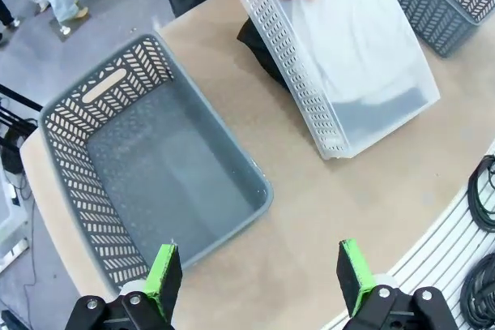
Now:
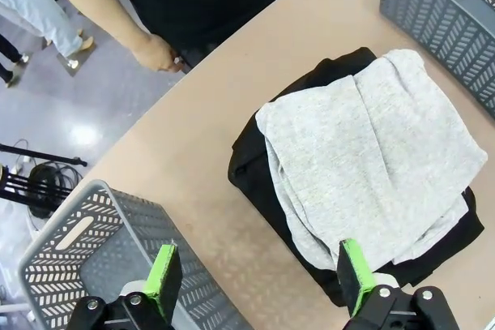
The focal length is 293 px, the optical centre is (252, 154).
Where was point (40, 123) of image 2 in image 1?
[24, 83]
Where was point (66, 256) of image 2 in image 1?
[85, 115]
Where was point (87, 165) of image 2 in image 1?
hidden
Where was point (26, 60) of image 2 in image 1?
[17, 24]
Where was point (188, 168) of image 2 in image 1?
[203, 56]
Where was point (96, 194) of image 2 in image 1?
[140, 45]
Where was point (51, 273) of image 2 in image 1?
[65, 131]
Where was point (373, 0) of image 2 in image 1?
out of view
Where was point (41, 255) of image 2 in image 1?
[67, 102]
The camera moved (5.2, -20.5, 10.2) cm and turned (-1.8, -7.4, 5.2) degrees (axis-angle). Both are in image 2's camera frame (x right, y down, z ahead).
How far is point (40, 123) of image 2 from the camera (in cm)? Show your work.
Match in image 1: (24, 83)
Lens distortion: too large to triangulate
Estimated depth ≈ 171.2 cm
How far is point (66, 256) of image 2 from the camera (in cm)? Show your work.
Match in image 1: (85, 115)
Lens distortion: too large to triangulate
Estimated depth ≈ 35.3 cm
